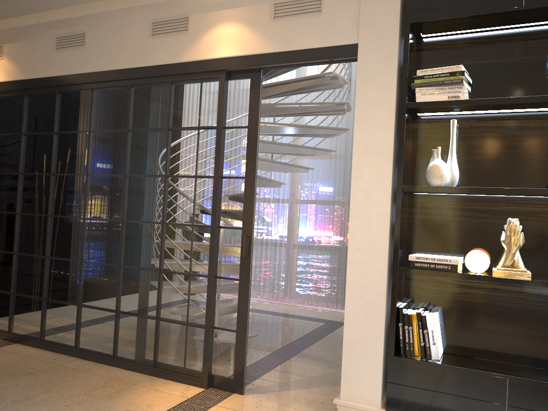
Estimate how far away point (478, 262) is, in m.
2.523
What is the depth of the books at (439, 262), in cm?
269.2
